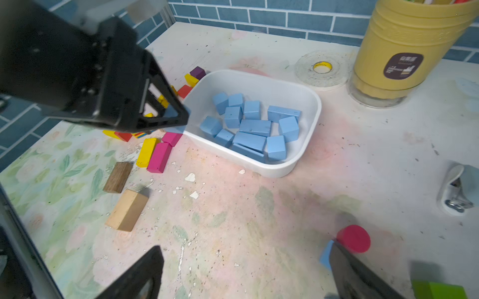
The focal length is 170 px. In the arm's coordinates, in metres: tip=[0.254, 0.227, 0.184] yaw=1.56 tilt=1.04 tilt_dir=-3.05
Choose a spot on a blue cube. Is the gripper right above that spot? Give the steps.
Blue cube: pixel (288, 123)
Going straight down, the gripper lands at: (264, 262)
Offset right in the image ≈ 0.059 m
Offset up in the image ≈ 0.201 m
Image right, in the arm's axes = (cos(yaw), sin(yaw)) = (cos(1.56), sin(1.56)) = (0.011, 1.000)
Image up, in the arm's axes = (-sin(yaw), cos(yaw)) = (-1.000, 0.011)
Move = offset right · image right + offset up · image up = 0.059 · (0.011, 1.000) + 0.201 · (-1.000, 0.011) = (-0.200, 0.061) m
Goal = tip + move = (0.254, 0.227) + (-0.200, 0.061) = (0.054, 0.288) m
Length of the move = √((-0.200)² + 0.061²) = 0.209 m
Lined up (within 0.02 m)? 0.209 ≥ 0.02, so no
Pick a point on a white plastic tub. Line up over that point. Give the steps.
White plastic tub: pixel (277, 92)
Going straight down, the gripper lands at: (264, 262)
Offset right in the image ≈ 0.046 m
Offset up in the image ≈ 0.269 m
Image right, in the arm's axes = (cos(yaw), sin(yaw)) = (cos(1.56), sin(1.56)) = (0.011, 1.000)
Image up, in the arm's axes = (-sin(yaw), cos(yaw)) = (-1.000, 0.011)
Move = offset right · image right + offset up · image up = 0.046 · (0.011, 1.000) + 0.269 · (-1.000, 0.011) = (-0.268, 0.049) m
Goal = tip + move = (0.254, 0.227) + (-0.268, 0.049) = (-0.014, 0.276) m
Length of the move = √((-0.268)² + 0.049²) = 0.272 m
Lined up before the move (within 0.02 m)? 0.272 ≥ 0.02, so no
